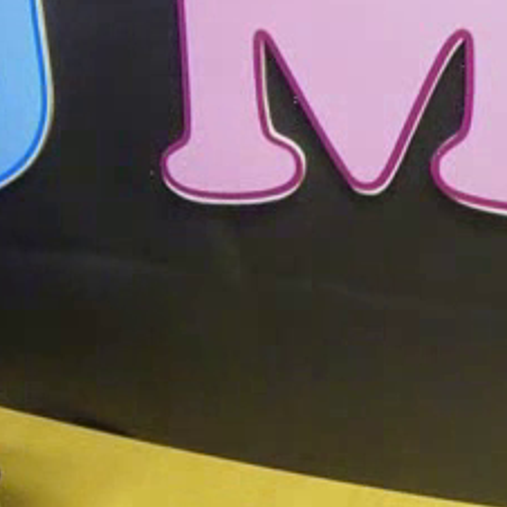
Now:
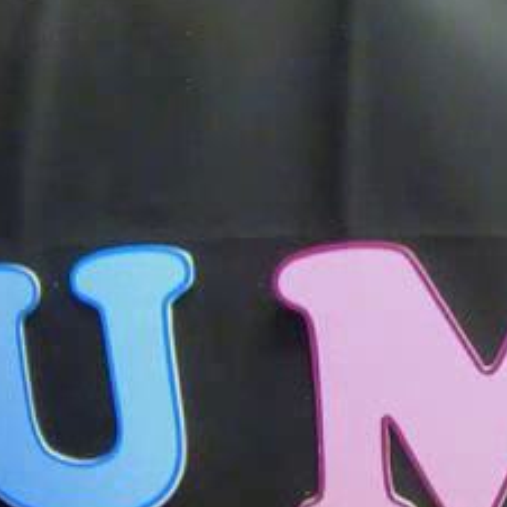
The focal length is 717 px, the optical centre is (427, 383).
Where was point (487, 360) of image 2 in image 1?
out of view
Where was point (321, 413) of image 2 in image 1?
[187, 38]
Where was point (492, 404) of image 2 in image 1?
[395, 15]
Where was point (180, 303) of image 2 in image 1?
out of view
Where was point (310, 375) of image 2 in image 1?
out of view
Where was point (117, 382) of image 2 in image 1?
out of view
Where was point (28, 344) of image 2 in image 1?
out of view
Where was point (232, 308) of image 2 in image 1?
out of view
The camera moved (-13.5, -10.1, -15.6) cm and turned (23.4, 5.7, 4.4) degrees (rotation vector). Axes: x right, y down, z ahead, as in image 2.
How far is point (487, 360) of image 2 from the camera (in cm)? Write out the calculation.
Same point in image 1: out of view, so can't triangulate
Estimated depth: about 62.7 cm
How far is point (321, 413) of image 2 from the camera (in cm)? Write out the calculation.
Same point in image 1: (187, 38)
Lens distortion: too large to triangulate
Estimated depth: about 64.8 cm
